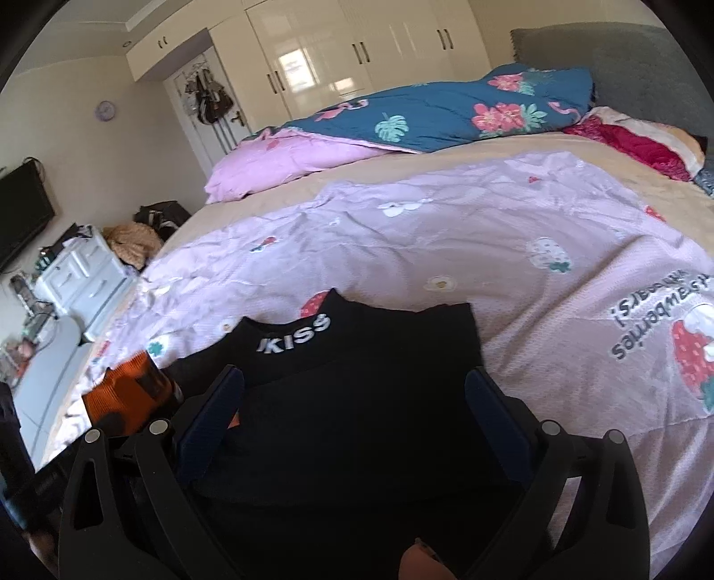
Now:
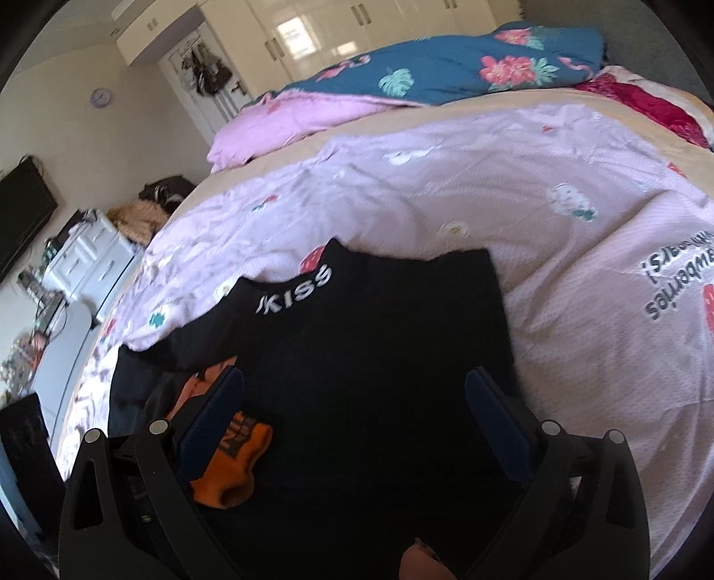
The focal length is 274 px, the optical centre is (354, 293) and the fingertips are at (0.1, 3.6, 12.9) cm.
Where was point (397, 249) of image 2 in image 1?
[389, 300]
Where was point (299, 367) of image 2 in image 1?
[300, 404]
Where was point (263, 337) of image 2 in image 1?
[265, 375]
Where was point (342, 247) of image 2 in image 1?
[340, 297]
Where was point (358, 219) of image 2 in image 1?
[353, 269]
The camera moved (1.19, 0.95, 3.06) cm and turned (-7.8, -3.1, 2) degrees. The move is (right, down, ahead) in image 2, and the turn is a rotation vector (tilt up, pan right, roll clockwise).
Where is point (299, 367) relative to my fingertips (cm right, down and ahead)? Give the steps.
Match in image 1: (300, 404)
Lens distortion: small
With the camera's turn undone = (300, 404) rotated by (7.8, 3.1, -2) degrees = (320, 363)
Parallax in x = 320 - 299 = 21 px
Pixels from centre = 320 - 354 = -34 px
Depth = (focal length * move right - pixels from centre * move ahead) / parallax = (274 * 1.19 - (-34) * 3.06) / 21 = (326.06 - (-104.04)) / 21 = 430.1 / 21 = 20.5 cm
Right of the camera ≈ -4.3 cm
Down from the camera ≈ 5.8 cm
Offset = (right, down, depth) - fingertips = (-4.3, 5.8, 20.5) - (0.1, 3.6, 12.9) = (-4.4, 2.2, 7.6) cm
Would closing now pinch that exact spot? no
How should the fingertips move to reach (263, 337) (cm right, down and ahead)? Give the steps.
Match in image 1: (265, 375)
Lens distortion: too large to triangulate
Depth ≈ 25.0 cm
Right of the camera ≈ -8.7 cm
Down from the camera ≈ 4.2 cm
Offset = (right, down, depth) - fingertips = (-8.7, 4.2, 25.0) - (0.1, 3.6, 12.9) = (-8.8, 0.6, 12.1) cm
Would closing now pinch that exact spot? no
